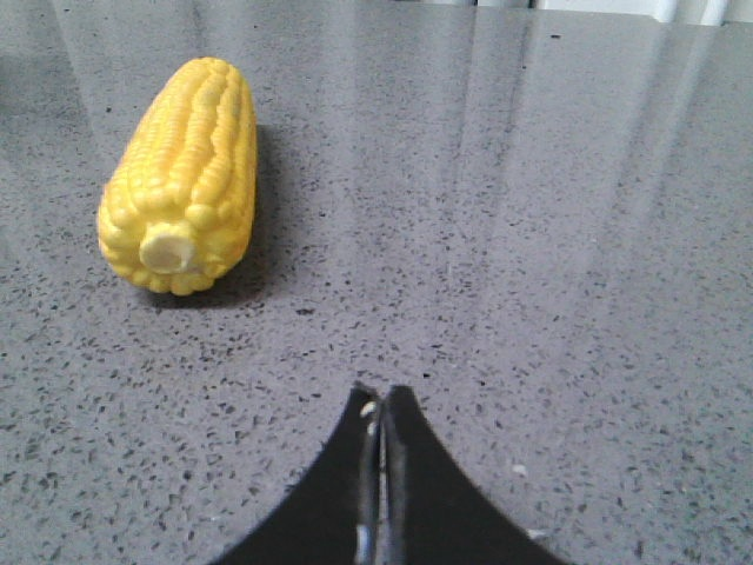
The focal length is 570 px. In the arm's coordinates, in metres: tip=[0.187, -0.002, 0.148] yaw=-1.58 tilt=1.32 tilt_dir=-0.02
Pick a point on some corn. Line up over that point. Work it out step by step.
Corn: at (182, 171)
Where the gripper would land: (379, 538)
Error right in the image: about -0.063 m
Error up in the image: about 0.095 m
Image right, in the arm's axes = (cos(yaw), sin(yaw)) = (cos(-1.58), sin(-1.58)) = (-0.009, -1.000)
Image up, in the arm's axes = (-sin(yaw), cos(yaw)) = (1.000, -0.009)
Move = error right * image right + error up * image up = -0.063 * (-0.009, -1.000) + 0.095 * (1.000, -0.009) = (0.096, 0.062) m
New position = tip + move = (0.187, -0.002) + (0.096, 0.062) = (0.283, 0.060) m
Length of the move = sqrt(0.096^2 + 0.062^2) = 0.114 m
Lined up to begin with (within 0.02 m)? 0.114 >= 0.02, so no
